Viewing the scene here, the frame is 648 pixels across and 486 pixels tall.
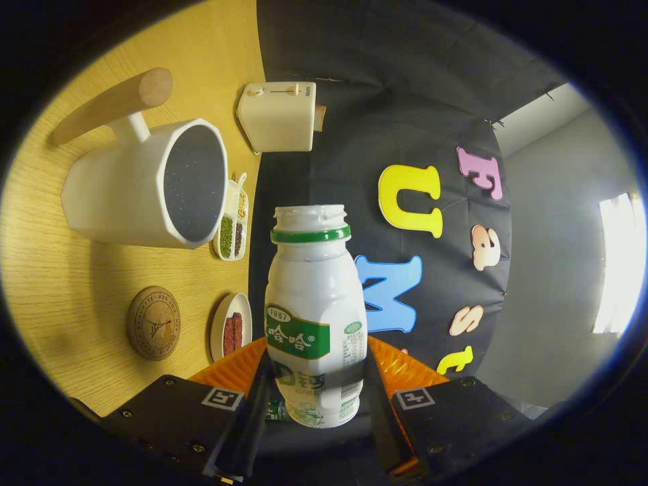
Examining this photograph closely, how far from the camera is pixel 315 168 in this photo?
0.62 m

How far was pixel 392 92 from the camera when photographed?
667mm

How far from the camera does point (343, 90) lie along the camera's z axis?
650 mm

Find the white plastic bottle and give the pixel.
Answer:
[314, 317]

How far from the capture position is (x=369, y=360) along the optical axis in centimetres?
10.6

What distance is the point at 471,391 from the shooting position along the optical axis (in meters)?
0.05

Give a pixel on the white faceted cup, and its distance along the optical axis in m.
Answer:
[145,186], 0.065 m

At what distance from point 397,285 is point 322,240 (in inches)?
22.50

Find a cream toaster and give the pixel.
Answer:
[278, 117]

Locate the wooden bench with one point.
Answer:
(53, 283)

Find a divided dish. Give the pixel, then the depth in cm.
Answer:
[232, 225], 36.1 cm

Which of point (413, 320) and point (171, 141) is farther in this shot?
point (413, 320)

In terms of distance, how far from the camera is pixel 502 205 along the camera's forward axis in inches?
26.83

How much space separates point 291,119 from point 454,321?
79.8 cm

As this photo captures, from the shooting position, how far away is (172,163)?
0.10 m

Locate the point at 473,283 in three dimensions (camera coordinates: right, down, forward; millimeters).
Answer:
(516, 155, 627)

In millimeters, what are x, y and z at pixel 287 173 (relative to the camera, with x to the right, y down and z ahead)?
(-106, -233, 607)

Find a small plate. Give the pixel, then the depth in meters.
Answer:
(221, 323), 0.280 meters

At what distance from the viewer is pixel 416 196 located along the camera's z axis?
64.0 cm

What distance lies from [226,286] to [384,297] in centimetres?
42.3

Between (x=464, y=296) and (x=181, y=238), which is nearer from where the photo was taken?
(x=181, y=238)

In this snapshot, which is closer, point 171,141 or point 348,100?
point 171,141

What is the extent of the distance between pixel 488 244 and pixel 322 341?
825 mm
